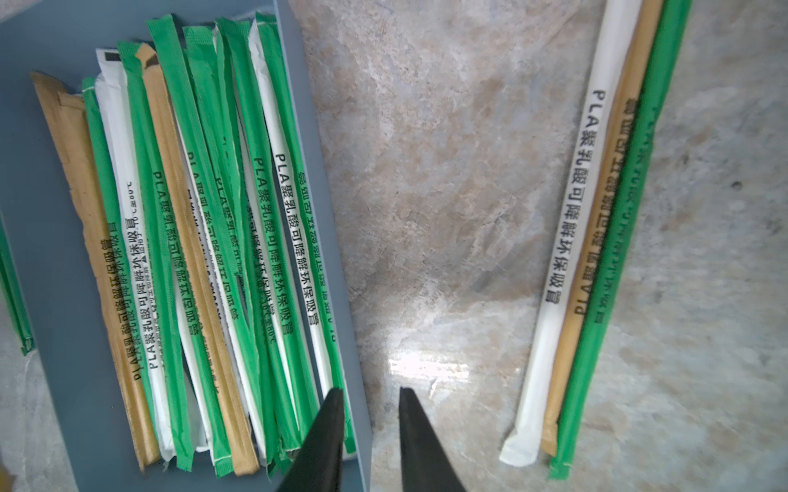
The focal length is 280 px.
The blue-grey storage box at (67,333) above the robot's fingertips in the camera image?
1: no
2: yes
2
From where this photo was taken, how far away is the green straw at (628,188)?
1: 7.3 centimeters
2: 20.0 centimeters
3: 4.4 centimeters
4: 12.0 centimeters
4
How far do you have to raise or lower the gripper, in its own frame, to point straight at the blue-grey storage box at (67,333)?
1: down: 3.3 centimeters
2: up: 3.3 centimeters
1
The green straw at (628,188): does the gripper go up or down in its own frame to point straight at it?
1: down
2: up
2
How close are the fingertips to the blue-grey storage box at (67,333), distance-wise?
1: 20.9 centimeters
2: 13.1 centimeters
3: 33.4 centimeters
1
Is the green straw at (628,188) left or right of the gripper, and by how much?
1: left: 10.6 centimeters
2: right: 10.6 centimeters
2
